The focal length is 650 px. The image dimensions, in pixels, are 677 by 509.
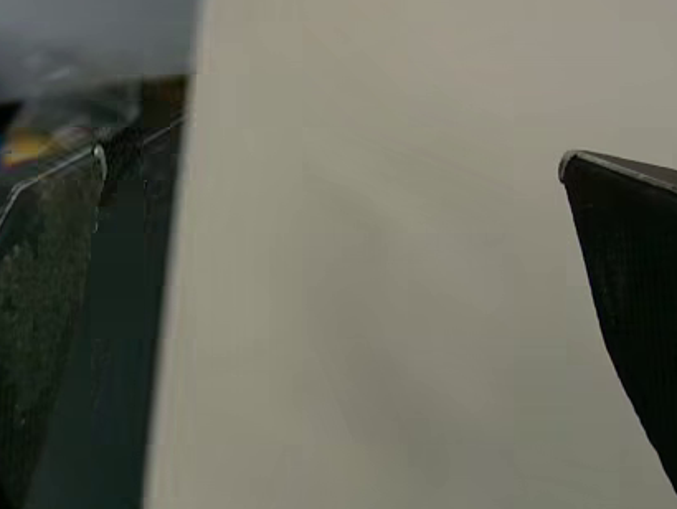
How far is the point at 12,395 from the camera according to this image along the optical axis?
0.07m

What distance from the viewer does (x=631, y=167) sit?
8.9 cm

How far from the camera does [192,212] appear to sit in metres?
0.23

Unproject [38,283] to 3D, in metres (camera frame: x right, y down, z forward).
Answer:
(-0.034, 0.003, 0.071)

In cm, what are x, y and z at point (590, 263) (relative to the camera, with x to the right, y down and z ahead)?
(3.6, 0.1, 9.6)

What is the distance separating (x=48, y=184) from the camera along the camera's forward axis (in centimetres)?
7.6

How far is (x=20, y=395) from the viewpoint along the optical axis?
2.65 inches

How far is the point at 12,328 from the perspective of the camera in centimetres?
6.5

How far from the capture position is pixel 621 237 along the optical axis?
3.39 inches

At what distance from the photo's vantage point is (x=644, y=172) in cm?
8.4

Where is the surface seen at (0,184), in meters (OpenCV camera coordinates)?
(-0.038, -0.008, 0.070)

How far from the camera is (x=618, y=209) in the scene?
0.09 metres
